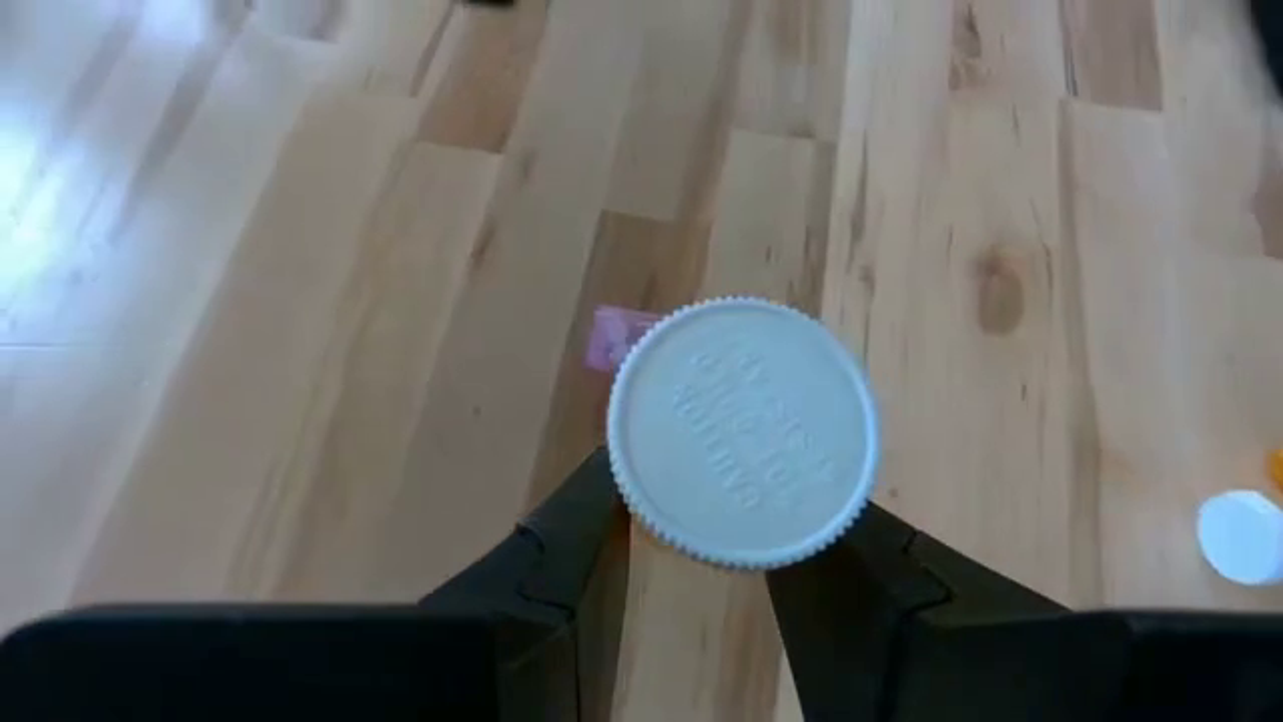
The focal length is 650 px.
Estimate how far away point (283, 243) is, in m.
0.25
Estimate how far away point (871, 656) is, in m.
0.07
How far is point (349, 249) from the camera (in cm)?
24.8
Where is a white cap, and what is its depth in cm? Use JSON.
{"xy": [742, 422], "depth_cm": 6.7}
